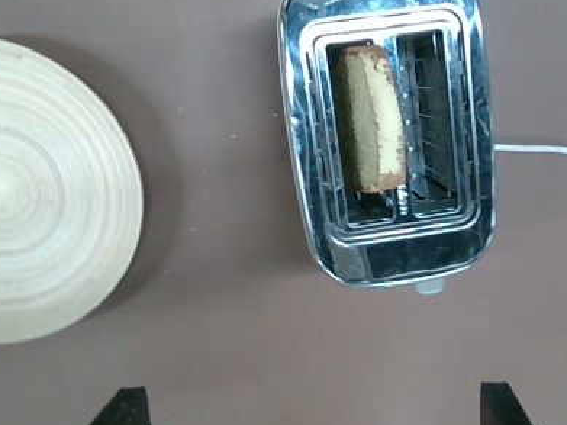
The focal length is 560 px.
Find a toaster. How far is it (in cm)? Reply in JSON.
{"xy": [386, 254], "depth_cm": 43.9}
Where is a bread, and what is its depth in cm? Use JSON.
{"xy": [371, 124], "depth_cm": 39.7}
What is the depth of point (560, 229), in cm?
64.6
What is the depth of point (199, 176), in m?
0.594
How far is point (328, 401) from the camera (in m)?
0.657
